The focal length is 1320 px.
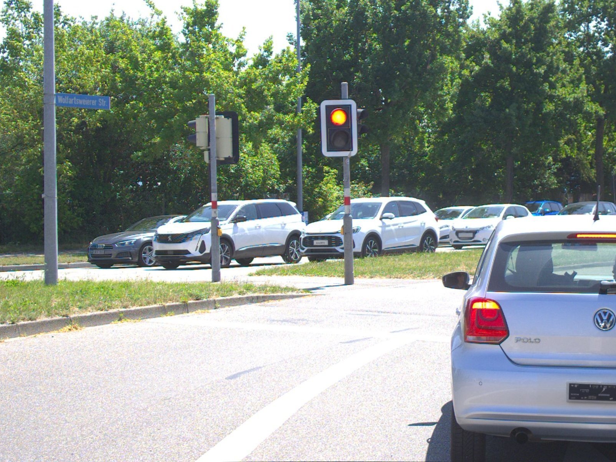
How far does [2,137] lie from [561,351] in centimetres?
3639

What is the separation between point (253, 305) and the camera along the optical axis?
62.4 feet

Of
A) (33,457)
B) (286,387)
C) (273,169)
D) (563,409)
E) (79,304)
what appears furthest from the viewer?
(273,169)

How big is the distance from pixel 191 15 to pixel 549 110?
20.8 metres

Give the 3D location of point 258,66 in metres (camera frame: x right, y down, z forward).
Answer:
(-1.60, -5.32, 42.89)

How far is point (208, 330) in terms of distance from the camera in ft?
51.9

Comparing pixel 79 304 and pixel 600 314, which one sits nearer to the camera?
pixel 600 314

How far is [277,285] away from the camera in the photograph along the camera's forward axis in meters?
23.4

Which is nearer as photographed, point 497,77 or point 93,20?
point 93,20

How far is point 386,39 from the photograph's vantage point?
155 ft

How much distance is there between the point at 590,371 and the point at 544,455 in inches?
30.7

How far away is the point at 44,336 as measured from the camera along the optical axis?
14931 mm

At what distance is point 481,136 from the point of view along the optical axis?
181 ft

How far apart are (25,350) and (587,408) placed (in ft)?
26.6

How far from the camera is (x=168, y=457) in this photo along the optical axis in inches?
317

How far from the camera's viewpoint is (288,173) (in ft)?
174

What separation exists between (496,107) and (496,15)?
15.1ft

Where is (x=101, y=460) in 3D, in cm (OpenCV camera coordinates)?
(-124, 137, 796)

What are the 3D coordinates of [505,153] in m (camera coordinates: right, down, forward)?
(9.44, -3.69, 63.00)

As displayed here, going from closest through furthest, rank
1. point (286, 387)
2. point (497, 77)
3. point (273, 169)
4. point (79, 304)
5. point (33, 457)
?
point (33, 457) → point (286, 387) → point (79, 304) → point (273, 169) → point (497, 77)

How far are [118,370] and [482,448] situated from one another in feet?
18.1

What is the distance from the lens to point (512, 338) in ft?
23.3

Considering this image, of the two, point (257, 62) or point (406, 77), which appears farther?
point (406, 77)
